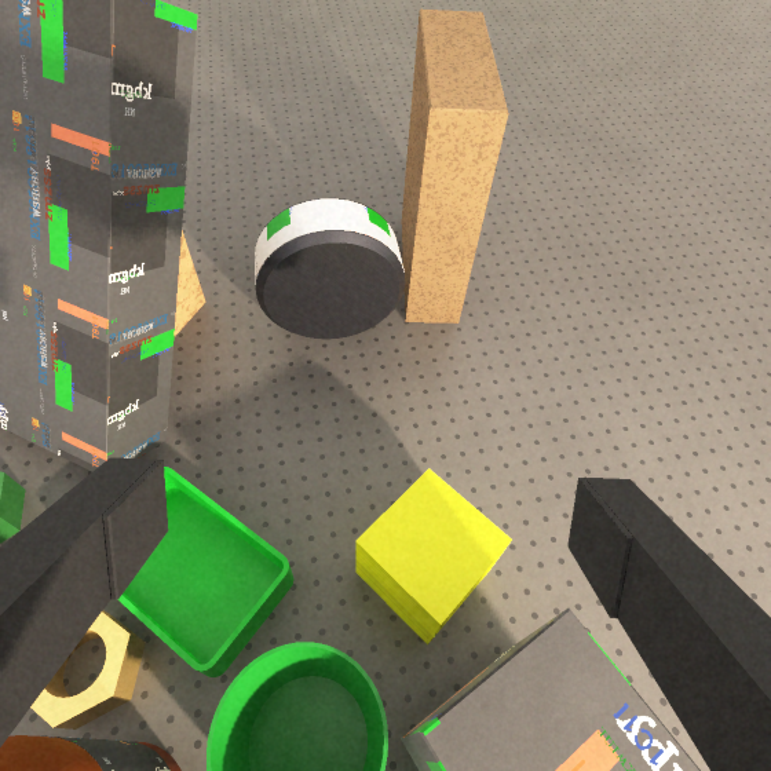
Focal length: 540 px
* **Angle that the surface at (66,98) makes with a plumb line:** 30 degrees
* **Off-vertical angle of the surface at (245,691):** 5 degrees
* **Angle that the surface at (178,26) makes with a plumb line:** 0 degrees
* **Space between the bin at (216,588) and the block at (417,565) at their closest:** 3 cm
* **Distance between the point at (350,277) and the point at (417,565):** 16 cm
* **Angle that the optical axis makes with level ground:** 56 degrees
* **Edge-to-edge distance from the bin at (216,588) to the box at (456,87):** 16 cm
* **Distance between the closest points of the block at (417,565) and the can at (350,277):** 11 cm
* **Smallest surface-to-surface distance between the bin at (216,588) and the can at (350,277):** 10 cm
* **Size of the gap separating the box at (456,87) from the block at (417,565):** 13 cm
